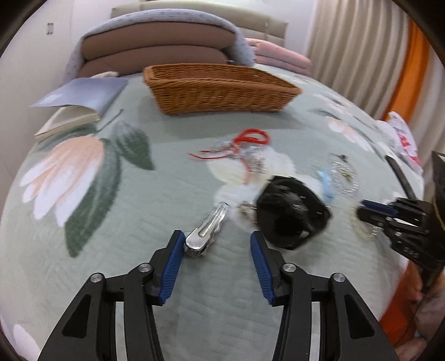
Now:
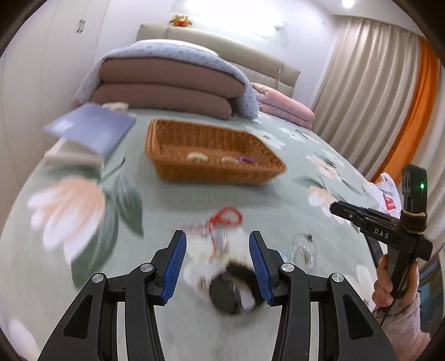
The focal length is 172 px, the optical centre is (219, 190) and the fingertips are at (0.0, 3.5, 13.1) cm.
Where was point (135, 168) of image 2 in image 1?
[134, 114]
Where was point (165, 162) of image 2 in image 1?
[169, 86]
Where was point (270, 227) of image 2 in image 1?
[301, 146]
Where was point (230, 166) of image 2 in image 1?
[242, 84]
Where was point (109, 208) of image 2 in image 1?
[109, 152]
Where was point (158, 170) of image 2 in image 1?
[162, 104]
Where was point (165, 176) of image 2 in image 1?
[170, 109]
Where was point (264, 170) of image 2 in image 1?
[280, 90]
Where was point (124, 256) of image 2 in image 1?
[131, 197]
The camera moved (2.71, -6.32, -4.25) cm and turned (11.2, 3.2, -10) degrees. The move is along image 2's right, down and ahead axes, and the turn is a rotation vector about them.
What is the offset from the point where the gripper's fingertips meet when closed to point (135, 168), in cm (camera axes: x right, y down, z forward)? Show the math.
In image 1: (134, 114)
Lens distortion: too large to triangulate
Depth by eye ≈ 30.6 cm
Right of the camera ≈ -16.4 cm
Down from the camera ≈ -4.2 cm
Offset = (right, down, depth) - fingertips = (-16.4, -4.2, 30.6) - (0.0, 3.5, 13.1) = (-16.4, -7.7, 17.5) cm
Would the fingertips close on that exact spot? no
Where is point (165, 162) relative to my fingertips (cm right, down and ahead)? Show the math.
In image 1: (169, 86)
Lens distortion: too large to triangulate
Depth by eye ≈ 25.0 cm
Right of the camera ≈ -8.0 cm
Down from the camera ≈ -4.1 cm
Offset = (right, down, depth) - fingertips = (-8.0, -4.1, 25.0) - (0.0, 3.5, 13.1) = (-8.0, -7.6, 11.9) cm
Would the fingertips close on that exact spot? no
